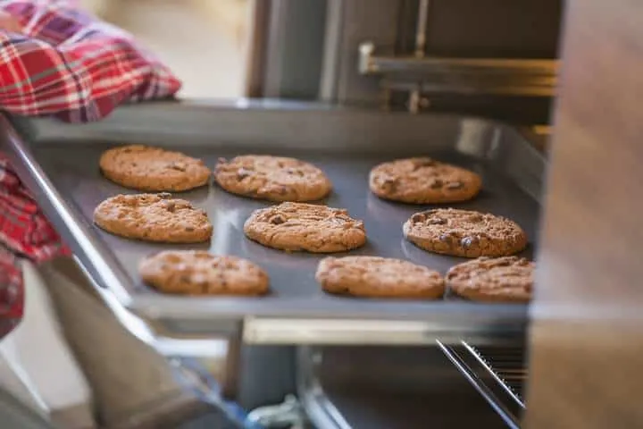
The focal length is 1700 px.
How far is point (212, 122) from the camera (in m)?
1.381
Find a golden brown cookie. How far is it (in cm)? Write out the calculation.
Location: (203, 273)
Edge pixels: (138, 268), (267, 280)
Size in the image = √((267 - 138)² + (280 - 268)²) = 130 px
Real size ≈ 7.8 cm
Depth = focal length × real size / size in the image = 1700 × 7.8 / 130 = 102.0 cm
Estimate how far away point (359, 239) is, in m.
1.156
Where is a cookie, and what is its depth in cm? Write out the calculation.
Location: (379, 278)
Edge pixels: (317, 272), (443, 284)
Size in the image = √((443 - 317)² + (284 - 272)²) = 127 px
Real size ≈ 7.8 cm
Depth = focal length × real size / size in the image = 1700 × 7.8 / 127 = 104.4 cm
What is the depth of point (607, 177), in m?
0.839
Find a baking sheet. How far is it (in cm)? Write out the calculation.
Location: (287, 265)
Edge pixels: (58, 190), (530, 255)
Size in the image = √((530 - 58)² + (255 - 190)²) = 476 px
Real size ≈ 33.7 cm
Depth = focal length × real size / size in the image = 1700 × 33.7 / 476 = 120.4 cm
